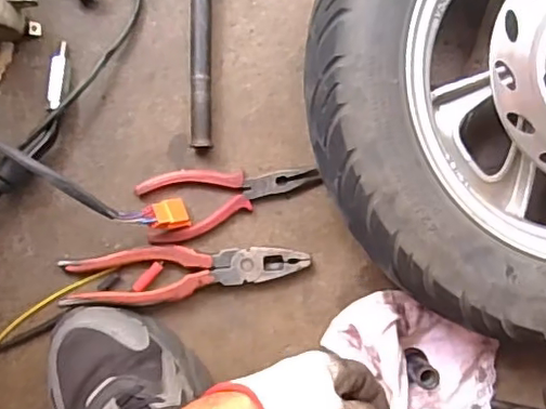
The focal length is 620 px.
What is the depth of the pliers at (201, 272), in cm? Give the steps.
Opposite edges: (62, 300), (306, 269)
Real size across the line of sight ≈ 19.5 cm
Apparent size = √((306 − 62)² + (300 − 269)²) = 246 px
Depth = focal length × real size ÷ apparent size = 620 × 19.5 ÷ 246 = 49.1 cm
